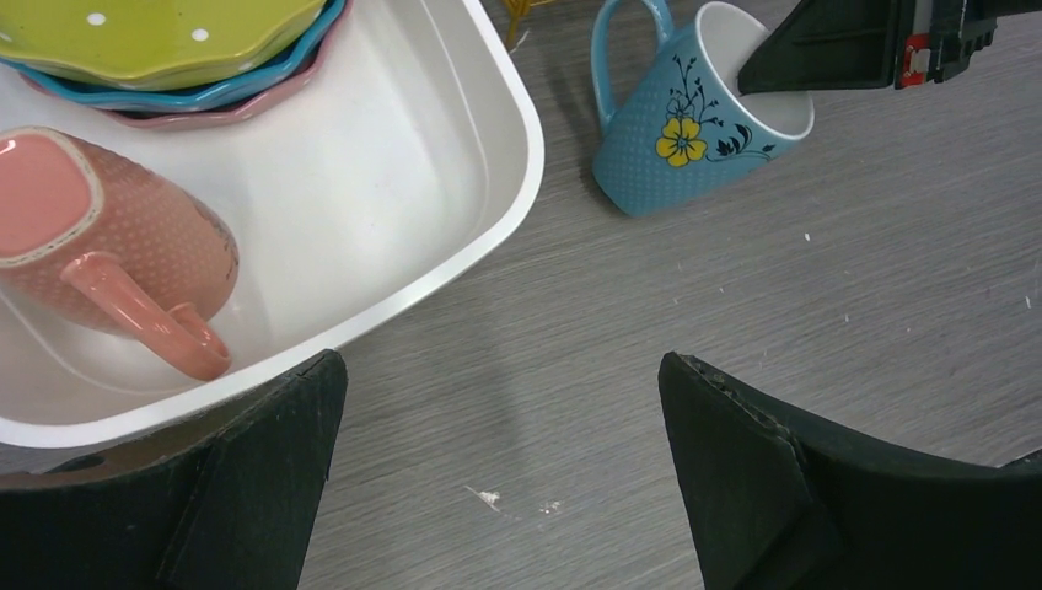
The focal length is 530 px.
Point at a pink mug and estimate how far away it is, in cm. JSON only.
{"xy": [117, 251], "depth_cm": 20.2}
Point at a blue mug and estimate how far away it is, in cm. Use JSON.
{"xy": [692, 134], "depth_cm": 25.7}
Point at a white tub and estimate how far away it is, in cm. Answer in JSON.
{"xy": [370, 184], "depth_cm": 31.7}
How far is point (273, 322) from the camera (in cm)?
29.2
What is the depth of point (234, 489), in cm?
8.5
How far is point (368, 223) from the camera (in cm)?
31.3
